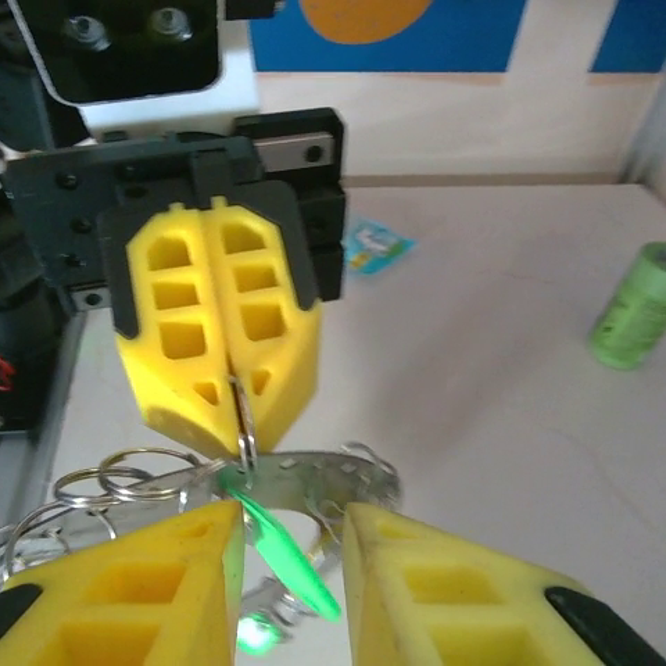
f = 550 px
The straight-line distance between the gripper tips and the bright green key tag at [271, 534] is 1 in.
